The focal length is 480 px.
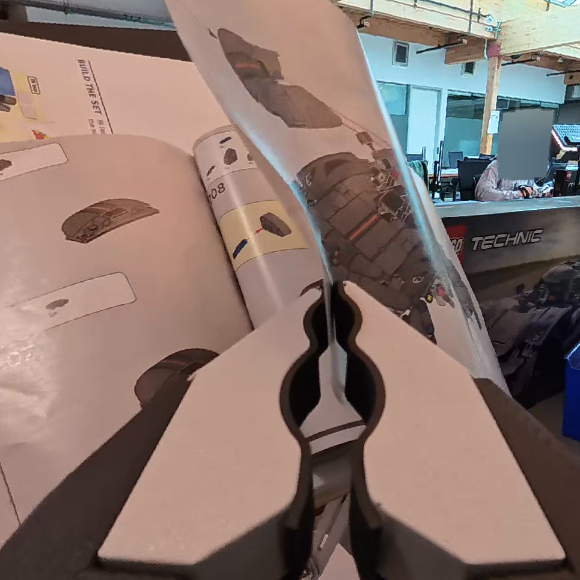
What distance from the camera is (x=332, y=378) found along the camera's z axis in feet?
0.686

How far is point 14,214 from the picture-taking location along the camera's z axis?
22.8cm

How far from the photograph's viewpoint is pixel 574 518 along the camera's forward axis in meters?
0.062

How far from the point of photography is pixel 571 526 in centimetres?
6.1

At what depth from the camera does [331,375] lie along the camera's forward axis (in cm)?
20.6

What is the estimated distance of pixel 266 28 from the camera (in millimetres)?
142

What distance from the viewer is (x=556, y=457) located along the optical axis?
0.072 meters
